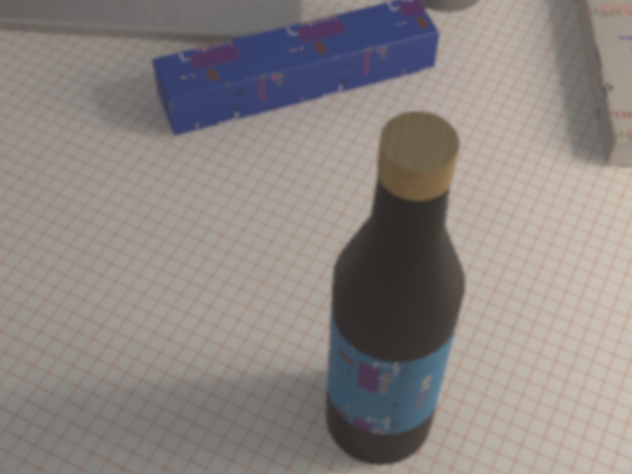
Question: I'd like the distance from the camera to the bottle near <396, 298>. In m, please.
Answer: 0.419 meters

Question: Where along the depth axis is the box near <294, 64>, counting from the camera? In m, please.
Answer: 0.670 meters

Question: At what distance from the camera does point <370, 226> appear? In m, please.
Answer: 0.411 meters

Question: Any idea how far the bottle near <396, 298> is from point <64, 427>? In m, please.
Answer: 0.231 meters

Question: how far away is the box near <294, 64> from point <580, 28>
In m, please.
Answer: 0.231 meters

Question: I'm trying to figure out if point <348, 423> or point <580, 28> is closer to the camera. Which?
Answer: point <348, 423>

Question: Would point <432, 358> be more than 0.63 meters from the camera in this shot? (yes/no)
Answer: no

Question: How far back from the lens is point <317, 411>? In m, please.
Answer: 0.560 meters

